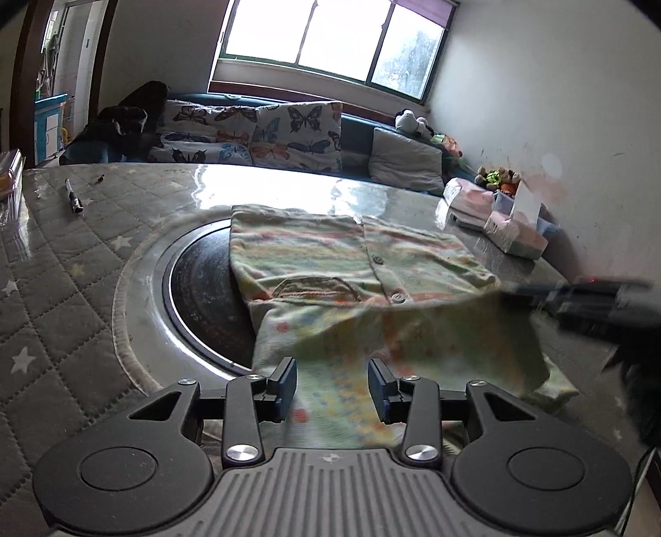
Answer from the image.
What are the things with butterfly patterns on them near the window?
They are cushions resting on the dark blue sofa.

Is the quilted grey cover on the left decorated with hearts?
No, it has stars on it.

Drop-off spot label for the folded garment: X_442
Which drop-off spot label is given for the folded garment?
X_442

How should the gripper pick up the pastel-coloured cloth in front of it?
Pinch a loose edge of the fabric gently and lift it slowly so it doesn't snag or bunch up.

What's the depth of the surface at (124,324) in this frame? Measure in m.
Looks like 0.187 metres.

